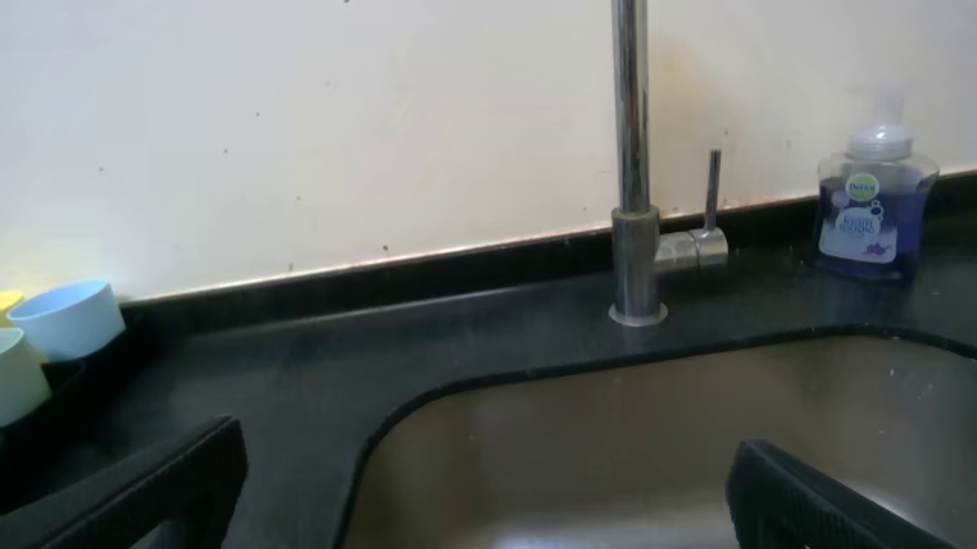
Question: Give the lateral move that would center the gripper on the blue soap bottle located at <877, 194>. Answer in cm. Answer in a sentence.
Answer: Lining my fingers up with the blue soap bottle located at <877, 194> takes a sideways move of 30.6 cm right.

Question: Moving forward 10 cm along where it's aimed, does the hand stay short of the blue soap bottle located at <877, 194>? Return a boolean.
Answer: True

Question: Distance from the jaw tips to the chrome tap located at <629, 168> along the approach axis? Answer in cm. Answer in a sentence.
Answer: Moving straight along its axis, the tool tip reaches the level of the chrome tap located at <629, 168> after 30.0 cm.

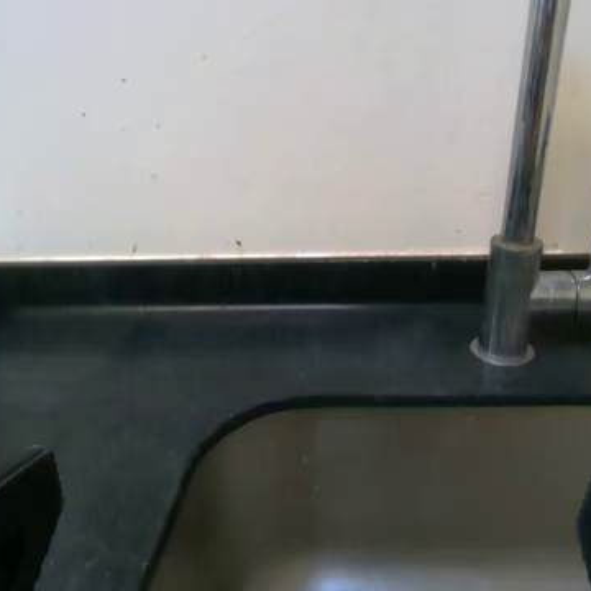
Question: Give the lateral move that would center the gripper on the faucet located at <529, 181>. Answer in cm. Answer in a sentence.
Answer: Lining my fingers up with the faucet located at <529, 181> takes a sideways move of 13.7 cm right.

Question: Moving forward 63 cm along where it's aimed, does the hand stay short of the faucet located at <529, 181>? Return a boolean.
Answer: False

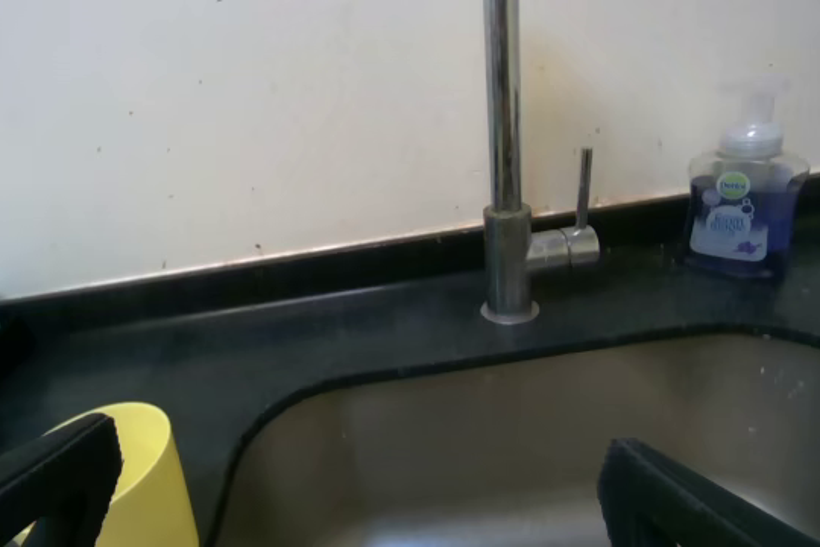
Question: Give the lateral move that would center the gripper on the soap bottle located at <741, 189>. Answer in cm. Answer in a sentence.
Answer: Lining my fingers up with the soap bottle located at <741, 189> takes a sideways move of 30.1 cm right.

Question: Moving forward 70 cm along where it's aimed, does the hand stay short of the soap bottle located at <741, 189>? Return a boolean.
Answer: False

